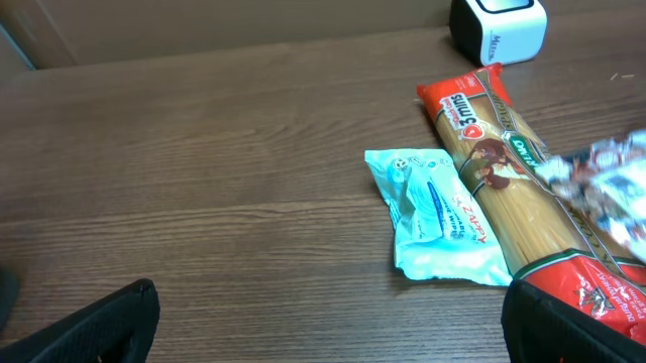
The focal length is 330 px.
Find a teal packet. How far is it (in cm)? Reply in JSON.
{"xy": [447, 246], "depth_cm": 23.5}
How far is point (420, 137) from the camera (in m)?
0.358
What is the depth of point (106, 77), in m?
0.557
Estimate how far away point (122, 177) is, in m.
0.361
